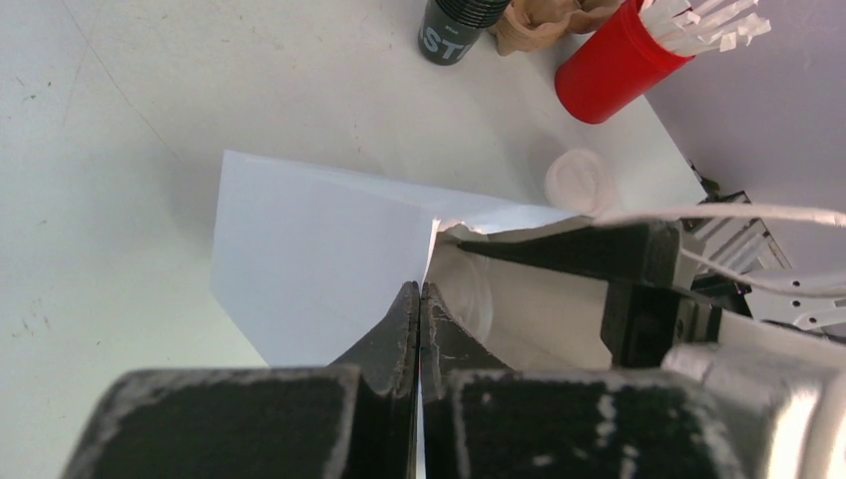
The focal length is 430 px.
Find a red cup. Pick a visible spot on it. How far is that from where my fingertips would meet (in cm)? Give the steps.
Where the fingertips would meet: pixel (420, 292), depth ≈ 14.9 cm
Red cup: pixel (621, 64), depth ≈ 52.5 cm
Forward = object depth - fingertip depth = 52.5 - 14.9 = 37.6 cm
Right of the fingertips ≈ 24.3 cm
Down from the fingertips ≈ -23.6 cm
Total distance = √(forward² + right² + down²) = √(37.6² + 24.3² + (-23.6)²) = 50.6 cm
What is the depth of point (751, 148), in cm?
66.3
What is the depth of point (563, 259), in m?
0.179
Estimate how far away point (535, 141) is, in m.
0.585
